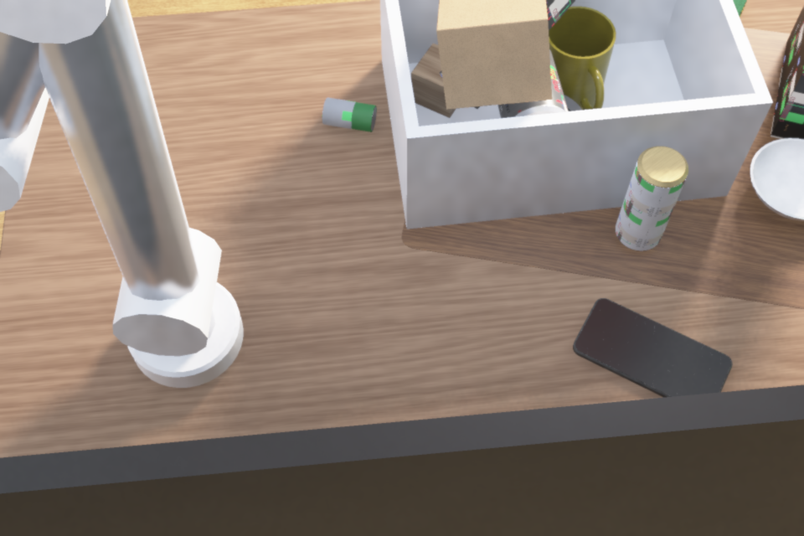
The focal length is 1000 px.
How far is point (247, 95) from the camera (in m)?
1.262
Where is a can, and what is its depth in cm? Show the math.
Location: (651, 198)
Endpoints: (627, 189), (673, 207)
Apparent size = √((673 - 627)² + (207 - 189)²) = 49 px
Physical size ≈ 5.2 cm
Depth = focal length × physical size / apparent size = 1000 × 5.2 / 49 = 106.1 cm
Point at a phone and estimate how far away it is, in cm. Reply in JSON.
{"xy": [650, 353], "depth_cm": 107.1}
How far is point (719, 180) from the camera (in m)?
1.152
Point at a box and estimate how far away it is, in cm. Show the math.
Location: (493, 52)
Endpoints: (440, 55), (549, 48)
Apparent size = √((549 - 440)² + (55 - 48)²) = 109 px
Physical size ≈ 10.9 cm
Depth = focal length × physical size / apparent size = 1000 × 10.9 / 109 = 100.0 cm
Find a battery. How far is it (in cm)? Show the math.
Location: (349, 115)
Endpoints: (322, 110), (375, 119)
Apparent size = √((375 - 322)² + (119 - 110)²) = 54 px
Physical size ≈ 6.5 cm
Depth = focal length × physical size / apparent size = 1000 × 6.5 / 54 = 120.4 cm
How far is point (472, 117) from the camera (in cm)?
123.9
